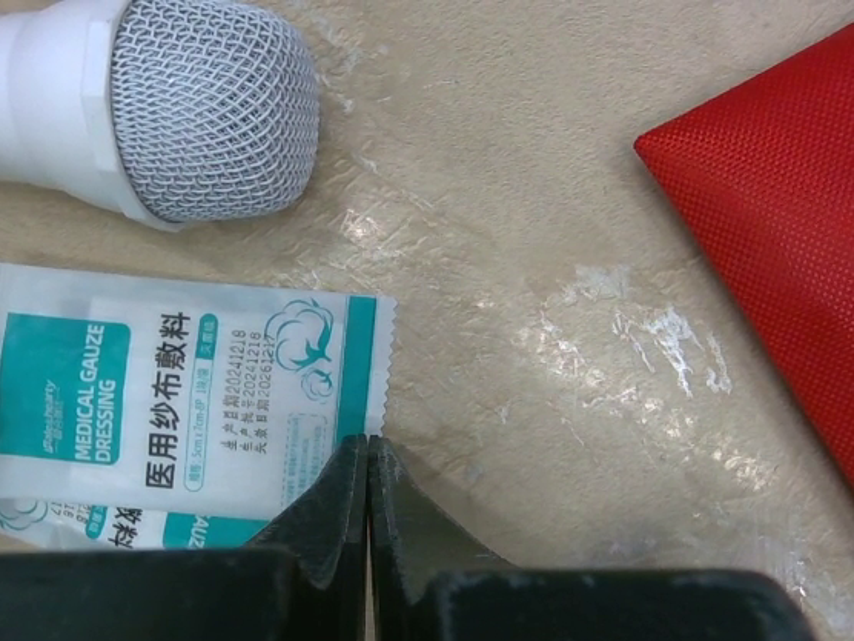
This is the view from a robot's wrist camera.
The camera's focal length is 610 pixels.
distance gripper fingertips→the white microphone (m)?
Distance is 0.09 m.
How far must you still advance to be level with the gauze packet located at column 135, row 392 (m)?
About 0.01 m.
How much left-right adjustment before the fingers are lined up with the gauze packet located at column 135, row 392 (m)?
For the gauze packet located at column 135, row 392: 0.06 m left.
